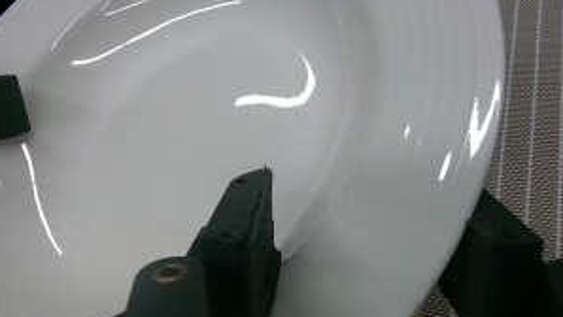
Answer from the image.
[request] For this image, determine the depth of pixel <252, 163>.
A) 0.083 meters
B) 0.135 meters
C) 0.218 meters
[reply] B
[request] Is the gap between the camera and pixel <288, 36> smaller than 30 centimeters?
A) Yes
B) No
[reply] A
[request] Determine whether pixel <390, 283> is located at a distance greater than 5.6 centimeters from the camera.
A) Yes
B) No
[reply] A
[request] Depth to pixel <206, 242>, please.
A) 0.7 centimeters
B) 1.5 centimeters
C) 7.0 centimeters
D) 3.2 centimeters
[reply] C
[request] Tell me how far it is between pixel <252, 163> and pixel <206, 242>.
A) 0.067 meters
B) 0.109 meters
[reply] A
